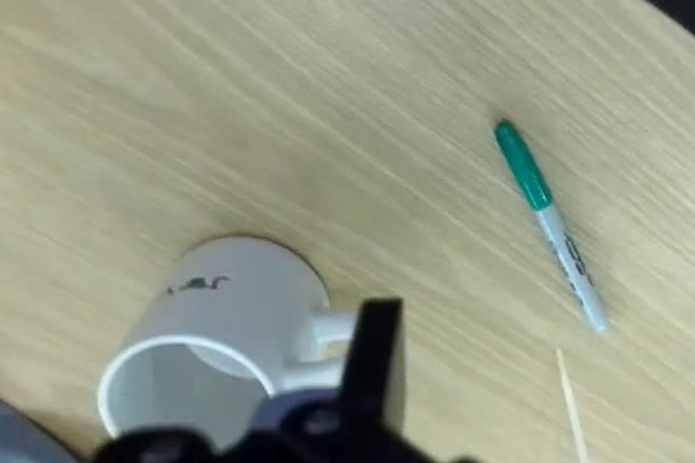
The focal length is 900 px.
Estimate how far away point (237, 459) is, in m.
0.116
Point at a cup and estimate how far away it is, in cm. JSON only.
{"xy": [230, 337], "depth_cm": 42.1}
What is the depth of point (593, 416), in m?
0.553
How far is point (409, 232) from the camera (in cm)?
50.6
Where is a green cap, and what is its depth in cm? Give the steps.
Pixel: (520, 159)
Opposite edges: (501, 122), (544, 208)
Apparent size = √((544 - 501)² + (208 - 122)²) = 96 px
Real size ≈ 5.2 cm
Depth = focal length · real size / apparent size = 900 · 5.2 / 96 = 48.8 cm
